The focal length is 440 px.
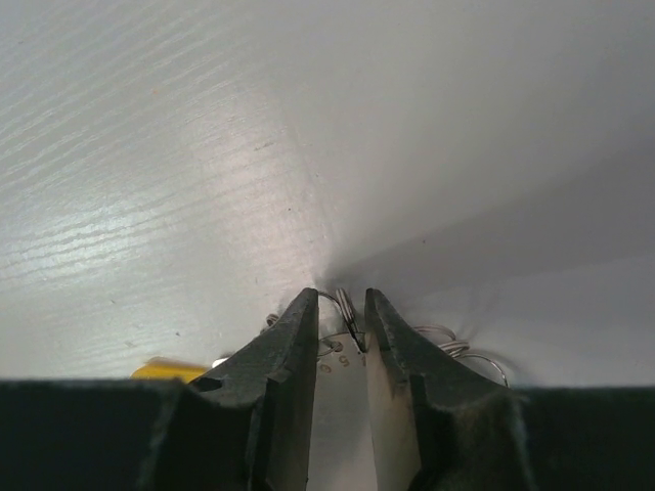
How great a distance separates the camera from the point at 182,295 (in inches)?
6.95

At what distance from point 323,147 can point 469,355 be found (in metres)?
0.09

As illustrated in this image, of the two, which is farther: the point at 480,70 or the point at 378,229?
the point at 378,229

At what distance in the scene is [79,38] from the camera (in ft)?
0.50

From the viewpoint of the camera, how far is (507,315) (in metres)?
0.14

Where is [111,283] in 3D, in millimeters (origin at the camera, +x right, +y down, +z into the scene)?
(-90, 16, 186)

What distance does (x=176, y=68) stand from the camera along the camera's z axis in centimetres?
14.5

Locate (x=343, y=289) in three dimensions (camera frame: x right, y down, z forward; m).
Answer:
(0.006, 0.016, 0.154)

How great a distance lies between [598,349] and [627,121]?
6.9 cm

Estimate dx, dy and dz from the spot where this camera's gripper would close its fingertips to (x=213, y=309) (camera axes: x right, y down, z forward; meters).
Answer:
(-0.049, 0.008, 0.025)

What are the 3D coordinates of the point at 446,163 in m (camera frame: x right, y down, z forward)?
(0.035, -0.024, 0.129)

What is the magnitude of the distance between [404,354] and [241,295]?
9.1 centimetres

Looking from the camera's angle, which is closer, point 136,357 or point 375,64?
point 375,64

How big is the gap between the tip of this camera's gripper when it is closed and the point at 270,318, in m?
0.03

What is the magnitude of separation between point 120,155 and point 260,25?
0.235ft

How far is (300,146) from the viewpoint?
0.14 metres

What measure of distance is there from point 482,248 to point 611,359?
2.13 inches

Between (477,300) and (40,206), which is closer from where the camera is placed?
(477,300)

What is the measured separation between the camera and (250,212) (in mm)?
155

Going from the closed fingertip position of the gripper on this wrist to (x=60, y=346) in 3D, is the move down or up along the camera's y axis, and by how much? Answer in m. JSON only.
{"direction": "down", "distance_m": 0.030}

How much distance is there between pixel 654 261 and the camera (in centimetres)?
12.1

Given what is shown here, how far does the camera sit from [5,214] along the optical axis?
7.51 inches

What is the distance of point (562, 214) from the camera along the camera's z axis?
124mm

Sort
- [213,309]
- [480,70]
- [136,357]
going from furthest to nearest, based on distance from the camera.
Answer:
[136,357] > [213,309] > [480,70]

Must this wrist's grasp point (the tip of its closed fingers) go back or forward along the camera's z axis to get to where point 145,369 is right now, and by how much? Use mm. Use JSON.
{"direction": "forward", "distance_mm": 46}

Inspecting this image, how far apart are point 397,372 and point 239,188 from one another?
94 millimetres

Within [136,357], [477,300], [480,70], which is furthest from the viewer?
[136,357]
